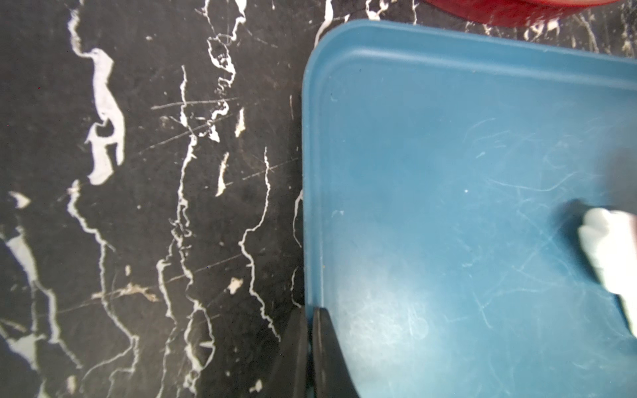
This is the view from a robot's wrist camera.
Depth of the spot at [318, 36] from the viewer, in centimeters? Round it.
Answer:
11 centimeters from the camera.
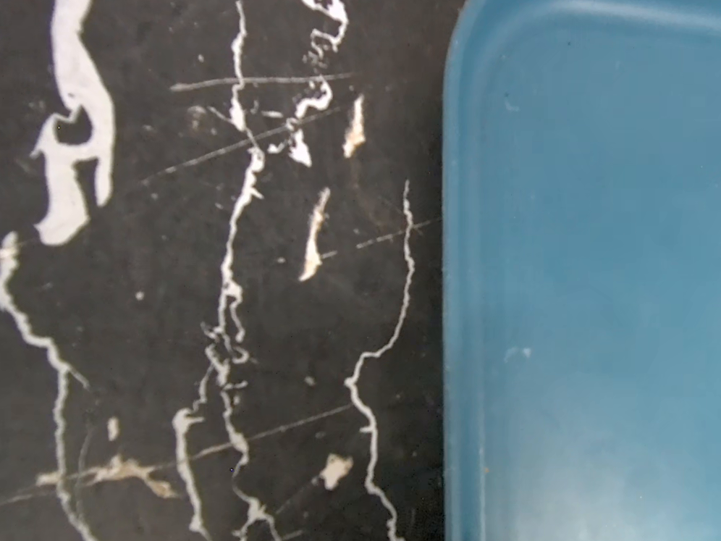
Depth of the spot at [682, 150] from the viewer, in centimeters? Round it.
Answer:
11 centimeters from the camera.
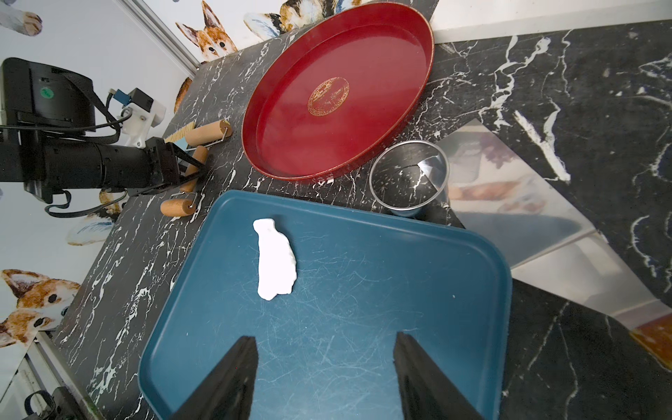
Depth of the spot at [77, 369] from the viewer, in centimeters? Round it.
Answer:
40 centimeters from the camera.
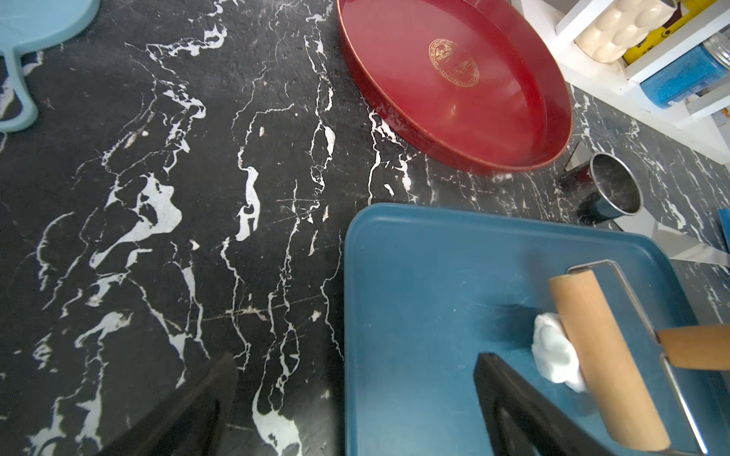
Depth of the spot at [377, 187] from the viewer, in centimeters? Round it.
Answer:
21 centimeters from the camera.
